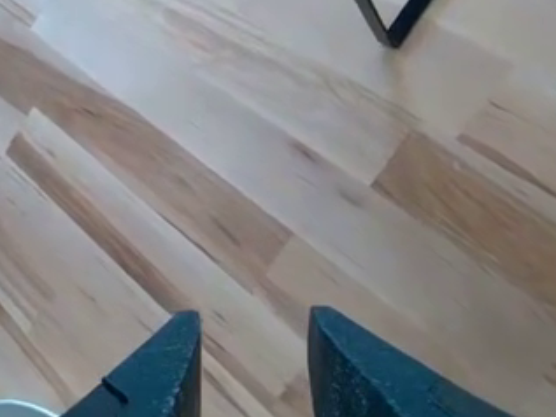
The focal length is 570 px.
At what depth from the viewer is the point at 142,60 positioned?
0.390 metres

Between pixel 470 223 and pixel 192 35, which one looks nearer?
pixel 470 223

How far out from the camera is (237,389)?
0.326 metres

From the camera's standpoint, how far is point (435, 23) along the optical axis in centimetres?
32.4

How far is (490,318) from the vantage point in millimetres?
289

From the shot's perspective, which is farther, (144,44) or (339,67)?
(144,44)

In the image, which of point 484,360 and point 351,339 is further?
point 484,360

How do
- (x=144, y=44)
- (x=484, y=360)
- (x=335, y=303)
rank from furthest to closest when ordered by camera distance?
(x=144, y=44) → (x=335, y=303) → (x=484, y=360)

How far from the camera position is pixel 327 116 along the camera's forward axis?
337 millimetres

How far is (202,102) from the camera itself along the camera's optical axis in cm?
36.7

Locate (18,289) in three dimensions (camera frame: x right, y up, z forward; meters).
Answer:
(-0.192, -0.060, 0.396)

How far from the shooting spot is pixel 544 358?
10.99 inches

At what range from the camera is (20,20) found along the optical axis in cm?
44.2

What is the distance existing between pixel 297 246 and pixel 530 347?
0.125 meters

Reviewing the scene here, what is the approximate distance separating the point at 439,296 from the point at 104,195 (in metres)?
0.224

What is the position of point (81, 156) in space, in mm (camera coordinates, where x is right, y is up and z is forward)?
(-141, 38, 395)

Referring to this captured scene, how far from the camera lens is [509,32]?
1.018 ft

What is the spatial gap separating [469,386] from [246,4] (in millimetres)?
258

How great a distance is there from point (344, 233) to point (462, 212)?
6.0 centimetres

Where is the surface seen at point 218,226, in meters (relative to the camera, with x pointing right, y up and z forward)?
(-0.037, -0.011, 0.348)

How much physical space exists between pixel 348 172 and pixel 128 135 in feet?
0.509

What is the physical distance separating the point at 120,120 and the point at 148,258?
4.00 inches

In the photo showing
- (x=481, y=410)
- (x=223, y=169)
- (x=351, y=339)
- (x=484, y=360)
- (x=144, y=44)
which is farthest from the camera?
(x=144, y=44)
